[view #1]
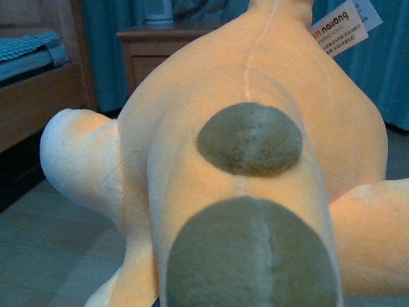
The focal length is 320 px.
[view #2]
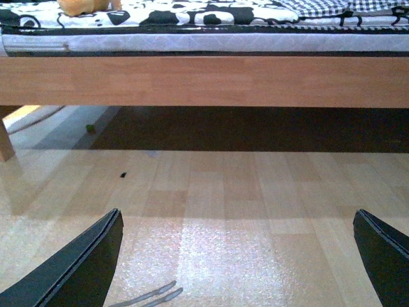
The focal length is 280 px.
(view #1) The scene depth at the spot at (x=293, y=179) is seven centimetres.
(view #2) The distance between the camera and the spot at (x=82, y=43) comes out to ninety-four centimetres.
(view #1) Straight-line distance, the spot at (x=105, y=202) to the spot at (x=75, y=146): three centimetres.
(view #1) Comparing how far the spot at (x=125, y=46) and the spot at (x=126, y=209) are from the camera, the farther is the spot at (x=125, y=46).
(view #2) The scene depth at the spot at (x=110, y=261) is nine centimetres.
